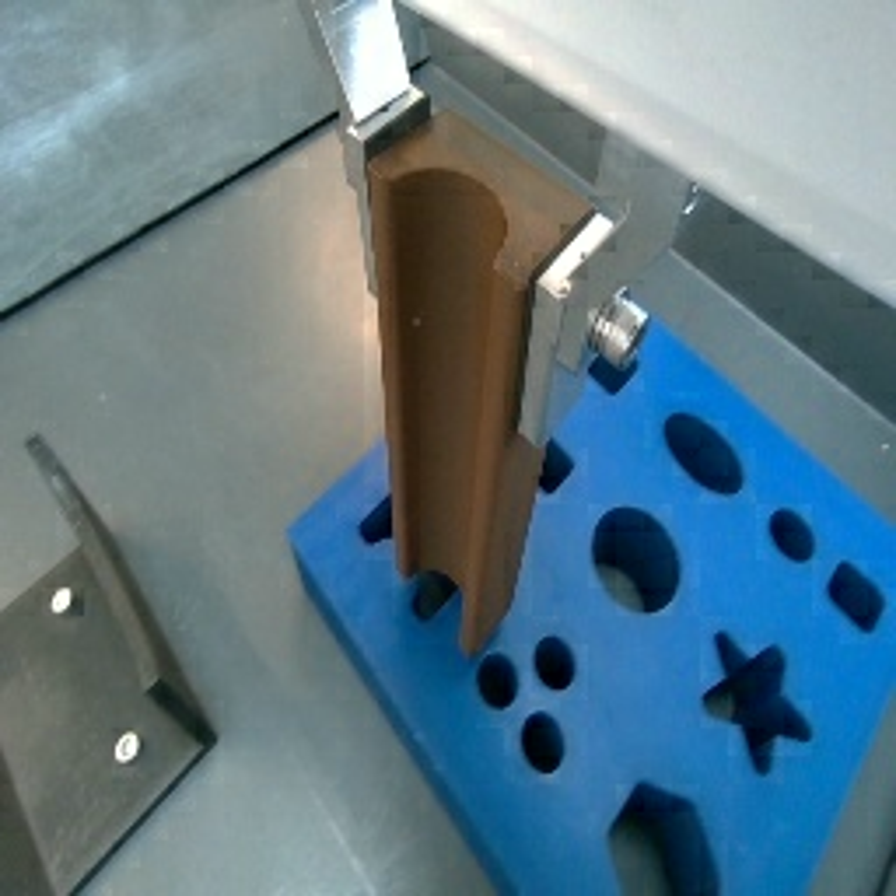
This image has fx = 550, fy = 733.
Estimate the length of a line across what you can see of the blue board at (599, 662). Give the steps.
Real span ≈ 23.6 cm
Edge pixels: (428, 772), (856, 500)
Span in pixels = √((856 - 428)² + (772 - 500)²) = 507 px
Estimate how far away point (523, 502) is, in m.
0.167
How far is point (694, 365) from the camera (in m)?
0.309
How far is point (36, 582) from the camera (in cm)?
28.8
